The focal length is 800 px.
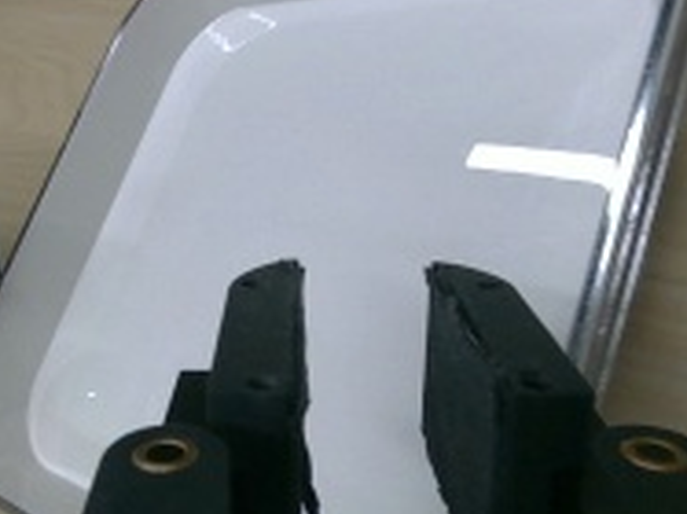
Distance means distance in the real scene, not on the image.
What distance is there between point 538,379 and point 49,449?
16.5 cm

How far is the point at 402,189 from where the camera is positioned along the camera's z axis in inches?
7.08

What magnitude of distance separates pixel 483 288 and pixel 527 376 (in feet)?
0.072

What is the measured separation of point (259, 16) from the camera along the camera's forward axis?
0.766 feet

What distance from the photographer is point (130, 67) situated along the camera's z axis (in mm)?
232

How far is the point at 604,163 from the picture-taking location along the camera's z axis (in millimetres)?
156

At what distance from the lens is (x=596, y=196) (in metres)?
0.154

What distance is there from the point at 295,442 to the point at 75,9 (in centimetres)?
28.9

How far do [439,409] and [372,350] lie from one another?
0.231 ft

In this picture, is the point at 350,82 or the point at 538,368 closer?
the point at 538,368

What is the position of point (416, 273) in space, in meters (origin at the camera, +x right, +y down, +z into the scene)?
(0.015, 0.004, 0.168)

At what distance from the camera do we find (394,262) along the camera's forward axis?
0.565ft

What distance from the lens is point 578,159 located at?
0.522 ft

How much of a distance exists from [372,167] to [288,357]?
0.115 m

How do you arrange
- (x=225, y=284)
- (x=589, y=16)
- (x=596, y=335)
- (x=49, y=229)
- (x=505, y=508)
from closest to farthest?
(x=505, y=508)
(x=596, y=335)
(x=589, y=16)
(x=225, y=284)
(x=49, y=229)

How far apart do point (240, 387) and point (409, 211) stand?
0.109m

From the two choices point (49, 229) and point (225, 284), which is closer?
point (225, 284)

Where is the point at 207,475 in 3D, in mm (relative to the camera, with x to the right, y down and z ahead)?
(-11, 18, 64)

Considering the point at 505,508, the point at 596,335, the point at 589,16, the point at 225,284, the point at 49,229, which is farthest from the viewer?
the point at 49,229

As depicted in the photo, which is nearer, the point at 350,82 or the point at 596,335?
the point at 596,335

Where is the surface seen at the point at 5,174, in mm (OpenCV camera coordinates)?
(-126, -31, 290)

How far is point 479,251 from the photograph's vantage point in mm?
162

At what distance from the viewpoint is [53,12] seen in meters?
0.325
